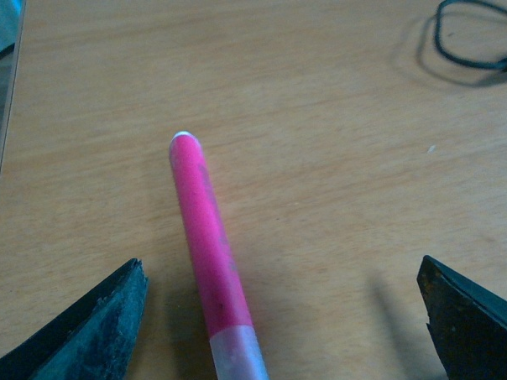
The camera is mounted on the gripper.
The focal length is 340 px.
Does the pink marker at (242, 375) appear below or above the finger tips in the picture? The pink marker at (242, 375) appears below the finger tips in the picture.
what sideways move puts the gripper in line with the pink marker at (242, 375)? Just about 0.4 inches to the left.
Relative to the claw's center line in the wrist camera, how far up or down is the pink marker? 0.9 inches down in the tool frame.
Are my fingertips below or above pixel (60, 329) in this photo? The fingertips appear above pixel (60, 329) in the photo.
